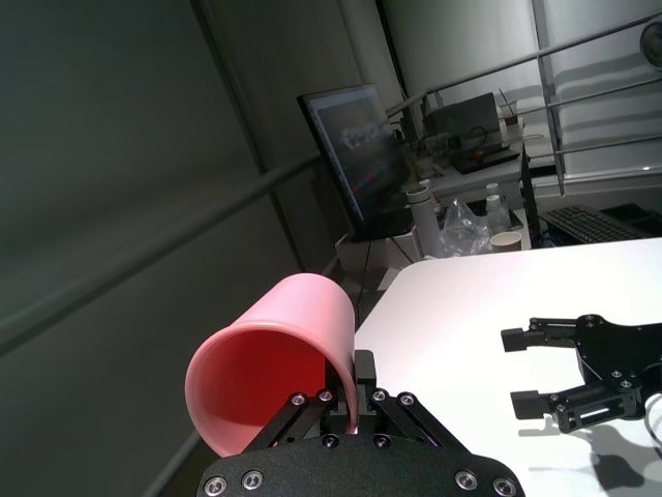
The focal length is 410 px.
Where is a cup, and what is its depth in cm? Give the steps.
Pixel: (509, 240)
Opposite edges: (490, 242), (520, 242)
Size in the image = 520 − 490 = 30 px
Actual size ≈ 7.0 cm
Distance = focal length × actual size / size in the image = 410 × 7.0 / 30 = 95.7 cm
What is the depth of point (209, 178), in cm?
116.9
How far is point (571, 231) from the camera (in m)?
1.13
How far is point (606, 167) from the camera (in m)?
2.76
